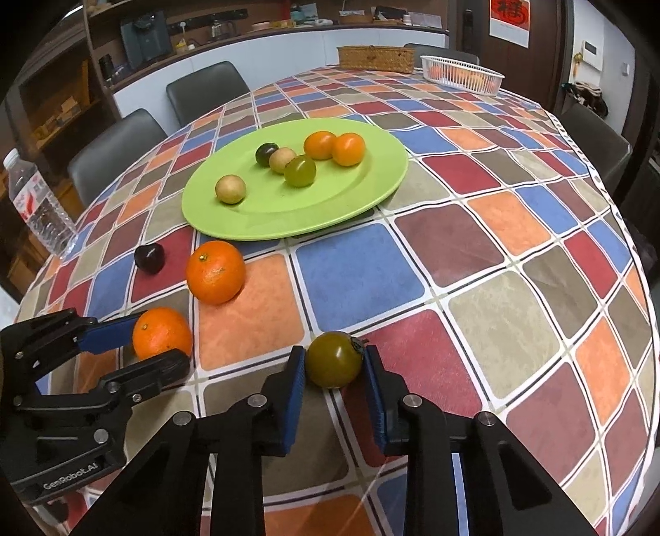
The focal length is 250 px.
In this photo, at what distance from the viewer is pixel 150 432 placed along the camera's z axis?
10.7 centimetres

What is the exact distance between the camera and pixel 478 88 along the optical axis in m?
0.458

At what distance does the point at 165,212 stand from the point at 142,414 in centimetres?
21.0

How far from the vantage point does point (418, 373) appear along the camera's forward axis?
0.396 ft

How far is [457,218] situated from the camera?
180mm

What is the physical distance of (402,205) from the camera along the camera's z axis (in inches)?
7.53

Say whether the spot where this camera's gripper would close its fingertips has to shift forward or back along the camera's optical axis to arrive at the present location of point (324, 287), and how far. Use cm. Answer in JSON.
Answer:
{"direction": "forward", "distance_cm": 2.5}

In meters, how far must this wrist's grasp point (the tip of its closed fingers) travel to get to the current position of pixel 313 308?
0.032

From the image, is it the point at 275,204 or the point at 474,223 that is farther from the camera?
the point at 275,204

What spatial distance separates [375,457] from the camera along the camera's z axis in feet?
0.325

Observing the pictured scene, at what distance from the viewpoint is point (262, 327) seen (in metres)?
0.143

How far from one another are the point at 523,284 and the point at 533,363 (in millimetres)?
57

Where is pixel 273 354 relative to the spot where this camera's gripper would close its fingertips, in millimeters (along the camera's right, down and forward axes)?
(-34, 2, 4)

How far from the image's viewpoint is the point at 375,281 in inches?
6.06

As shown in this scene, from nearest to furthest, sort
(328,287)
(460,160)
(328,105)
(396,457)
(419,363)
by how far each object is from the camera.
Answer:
(396,457)
(419,363)
(328,287)
(460,160)
(328,105)

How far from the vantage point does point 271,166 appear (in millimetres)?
217

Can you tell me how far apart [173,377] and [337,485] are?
100mm

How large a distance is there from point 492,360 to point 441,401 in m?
0.039

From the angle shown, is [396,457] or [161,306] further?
[161,306]

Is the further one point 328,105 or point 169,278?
point 328,105

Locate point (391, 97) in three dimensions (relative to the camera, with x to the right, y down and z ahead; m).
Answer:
(0.112, -0.362, 0.385)

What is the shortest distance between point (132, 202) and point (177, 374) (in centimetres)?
30.6

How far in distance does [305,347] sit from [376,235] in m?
0.092

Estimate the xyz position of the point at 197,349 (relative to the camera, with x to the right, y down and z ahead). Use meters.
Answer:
(-0.084, 0.040, 0.138)

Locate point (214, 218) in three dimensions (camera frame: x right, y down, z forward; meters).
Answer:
(-0.094, -0.052, 0.181)

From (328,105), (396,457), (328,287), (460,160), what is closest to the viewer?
(396,457)

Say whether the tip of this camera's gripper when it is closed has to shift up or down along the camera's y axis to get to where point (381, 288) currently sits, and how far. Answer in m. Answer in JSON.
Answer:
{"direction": "up", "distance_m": 0.034}
